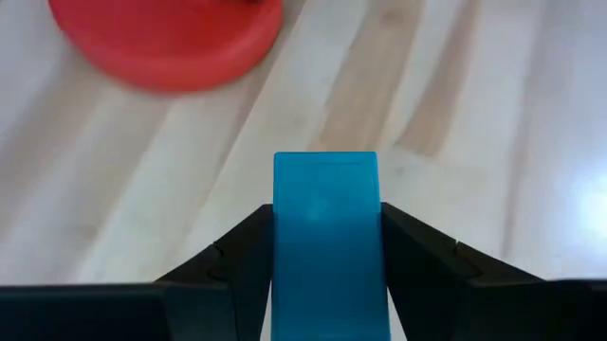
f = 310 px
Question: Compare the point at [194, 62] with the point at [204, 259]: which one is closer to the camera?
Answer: the point at [204, 259]

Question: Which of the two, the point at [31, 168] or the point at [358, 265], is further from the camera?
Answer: the point at [31, 168]

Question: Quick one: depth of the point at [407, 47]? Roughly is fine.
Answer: about 233 millimeters

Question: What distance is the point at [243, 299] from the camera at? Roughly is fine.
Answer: about 67 millimeters

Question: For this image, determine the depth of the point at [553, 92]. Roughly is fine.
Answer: about 238 millimeters

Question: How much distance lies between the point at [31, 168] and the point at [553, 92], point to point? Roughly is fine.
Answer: about 363 millimeters

